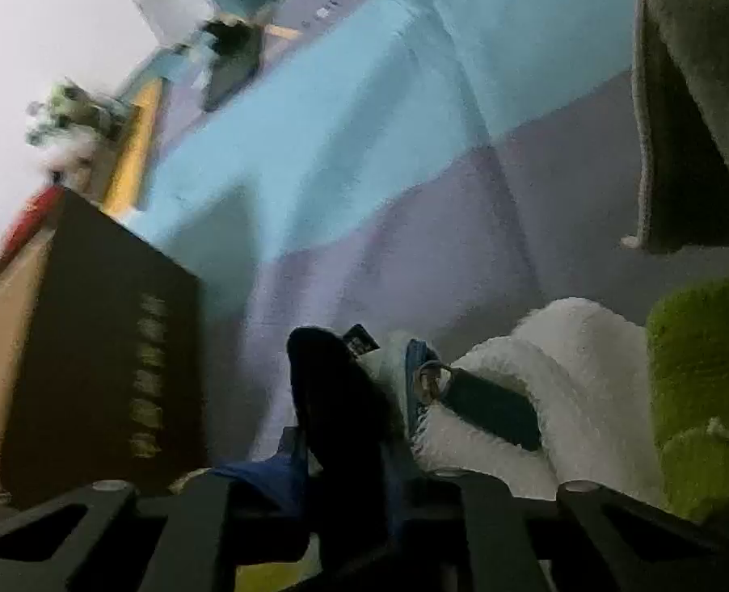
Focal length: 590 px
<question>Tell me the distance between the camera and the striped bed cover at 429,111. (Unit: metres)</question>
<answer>0.311 metres</answer>
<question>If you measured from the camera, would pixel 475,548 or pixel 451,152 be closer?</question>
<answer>pixel 475,548</answer>
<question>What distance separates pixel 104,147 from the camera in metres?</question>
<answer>0.648 metres</answer>
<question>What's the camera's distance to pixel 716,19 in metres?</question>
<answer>0.072 metres</answer>
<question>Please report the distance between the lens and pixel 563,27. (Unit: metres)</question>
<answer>0.278 metres</answer>
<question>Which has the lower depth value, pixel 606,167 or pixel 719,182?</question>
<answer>pixel 719,182</answer>
